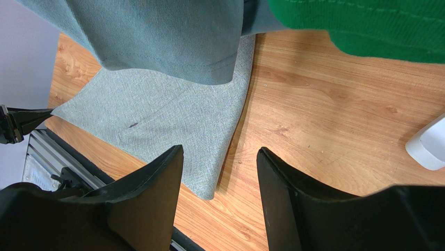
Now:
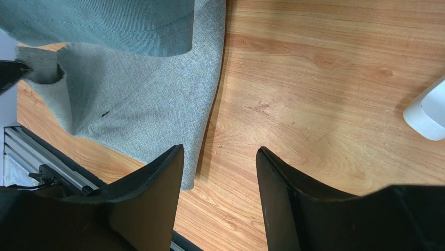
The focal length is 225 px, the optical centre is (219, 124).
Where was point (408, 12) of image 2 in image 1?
[410, 62]
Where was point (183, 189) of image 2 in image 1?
[202, 198]
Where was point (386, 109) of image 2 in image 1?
[390, 140]
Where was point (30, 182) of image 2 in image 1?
[49, 183]
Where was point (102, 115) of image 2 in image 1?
[130, 126]
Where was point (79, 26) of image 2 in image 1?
[153, 59]
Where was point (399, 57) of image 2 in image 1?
[403, 98]
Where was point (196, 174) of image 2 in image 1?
[217, 186]
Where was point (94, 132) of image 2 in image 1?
[121, 141]
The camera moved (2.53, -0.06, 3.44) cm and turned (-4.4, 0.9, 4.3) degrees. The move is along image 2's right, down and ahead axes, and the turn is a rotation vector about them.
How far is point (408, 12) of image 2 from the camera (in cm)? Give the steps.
Same point in image 1: (410, 62)
Lens distortion: small
With the camera's turn undone = (410, 62) rotated by (4.4, -0.9, -4.3) degrees = (403, 30)
Shift in y = 30 - 12 = 18 px
Pixels from centre = 30 - 124 = -94 px
Depth = (focal length × move down - pixels from centre × move ahead) / shift = (225 × (-0.06) - (-94) × 3.44) / 18 = (-13.5 - (-323.36)) / 18 = 309.86 / 18 = 17.2 cm
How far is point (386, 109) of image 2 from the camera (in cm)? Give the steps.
Same point in image 1: (390, 140)
Lens distortion: small
With the camera's turn undone = (390, 140) rotated by (4.4, -0.9, -4.3) degrees = (385, 110)
Shift in x = 385 - 386 = -1 px, too small to triangulate
Estimated depth ≈ 18.6 cm
